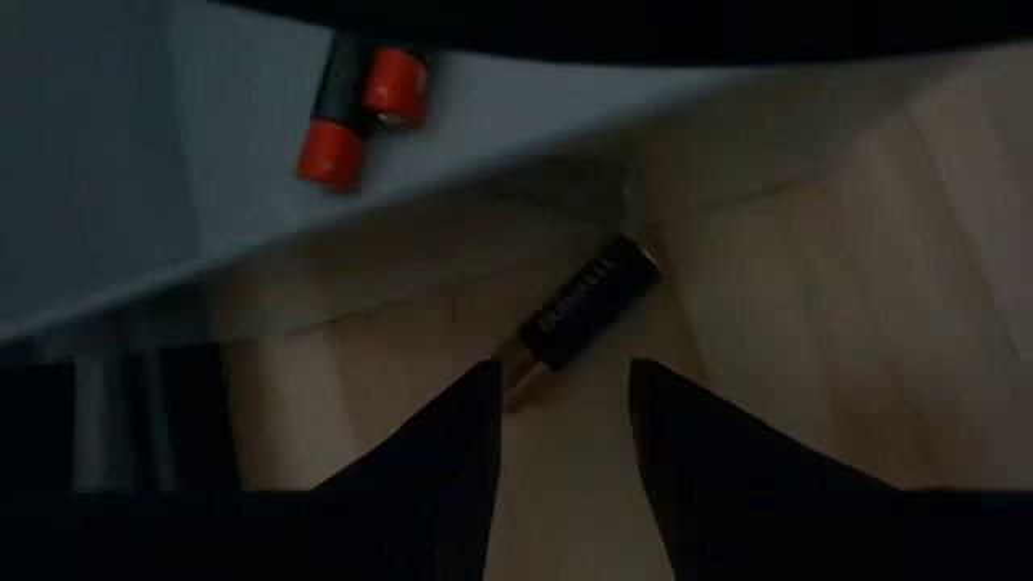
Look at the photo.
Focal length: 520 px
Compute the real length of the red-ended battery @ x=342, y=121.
3.9 cm
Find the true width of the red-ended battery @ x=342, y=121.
1.6 cm
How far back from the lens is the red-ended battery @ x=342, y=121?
13.5 cm
